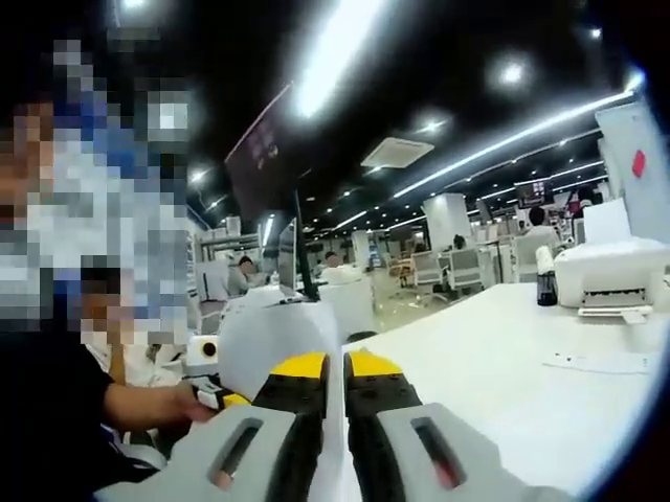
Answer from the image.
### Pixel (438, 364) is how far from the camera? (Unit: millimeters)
370 mm

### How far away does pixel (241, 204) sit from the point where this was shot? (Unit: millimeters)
996 mm

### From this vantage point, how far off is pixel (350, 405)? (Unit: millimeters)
67 mm

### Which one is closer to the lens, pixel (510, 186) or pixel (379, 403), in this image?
pixel (379, 403)

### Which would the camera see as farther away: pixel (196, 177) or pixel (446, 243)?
pixel (446, 243)

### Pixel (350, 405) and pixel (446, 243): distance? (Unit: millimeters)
5511 mm

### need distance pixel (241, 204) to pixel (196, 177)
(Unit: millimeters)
3159 mm

